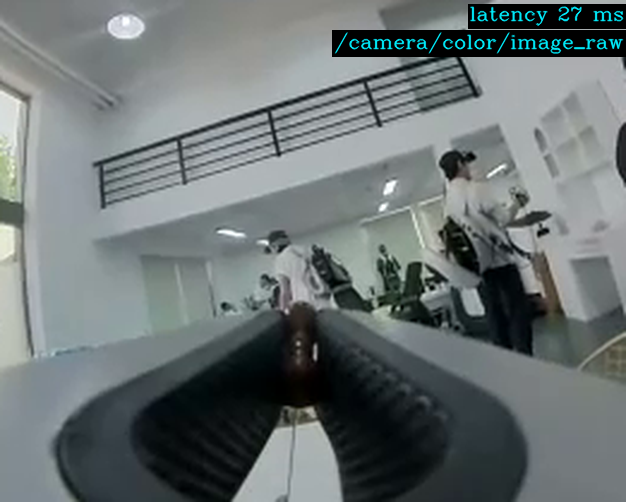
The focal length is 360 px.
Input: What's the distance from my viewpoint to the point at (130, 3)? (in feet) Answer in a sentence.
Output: In camera coordinates, the point at (130, 3) has a depth of 14.7 ft.
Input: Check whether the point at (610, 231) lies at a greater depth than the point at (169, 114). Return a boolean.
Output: False
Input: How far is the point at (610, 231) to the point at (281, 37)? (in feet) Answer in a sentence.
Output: The point at (610, 231) and the point at (281, 37) are 16.1 ft apart.
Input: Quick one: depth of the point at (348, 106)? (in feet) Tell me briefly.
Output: The point at (348, 106) sits 15.4 ft from the camera.
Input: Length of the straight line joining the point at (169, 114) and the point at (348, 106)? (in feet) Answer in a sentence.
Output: distance from the point at (169, 114) to the point at (348, 106) is roughly 9.2 ft
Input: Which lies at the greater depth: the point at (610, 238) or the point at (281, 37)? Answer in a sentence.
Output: Of the pair the point at (610, 238) and the point at (281, 37), the one farther out is the point at (281, 37).
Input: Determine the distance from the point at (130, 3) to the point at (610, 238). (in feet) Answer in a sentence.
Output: The distance from the point at (130, 3) to the point at (610, 238) is 22.2 ft.
